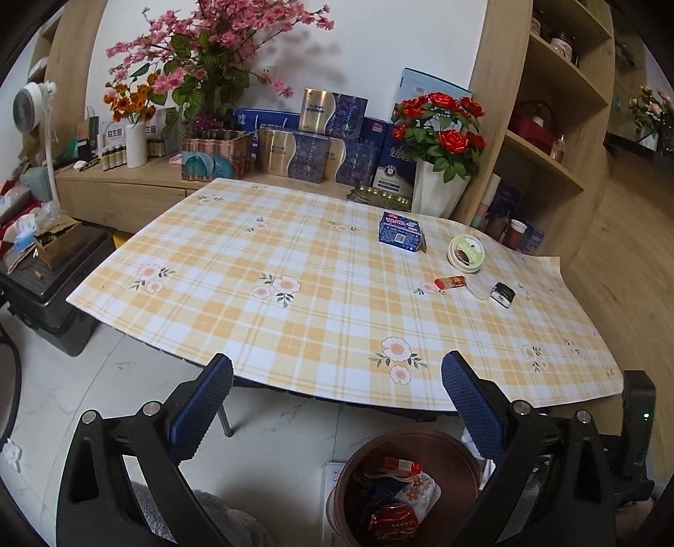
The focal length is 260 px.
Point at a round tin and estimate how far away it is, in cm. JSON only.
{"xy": [466, 253], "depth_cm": 50.7}
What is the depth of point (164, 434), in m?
0.055
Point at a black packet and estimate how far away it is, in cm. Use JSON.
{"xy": [504, 293], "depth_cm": 44.8}
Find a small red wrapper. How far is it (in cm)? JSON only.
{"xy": [450, 282], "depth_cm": 45.0}
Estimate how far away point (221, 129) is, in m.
0.814
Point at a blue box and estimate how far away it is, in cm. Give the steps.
Pixel: (399, 232)
Edges: (378, 225), (424, 239)
Span in pixels = √((424 − 378)² + (239 − 225)²) = 48 px
Real span ≈ 10.0 cm
Depth = focal length × real span ÷ span in pixels = 260 × 10.0 ÷ 48 = 54.2 cm
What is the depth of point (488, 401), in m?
0.069
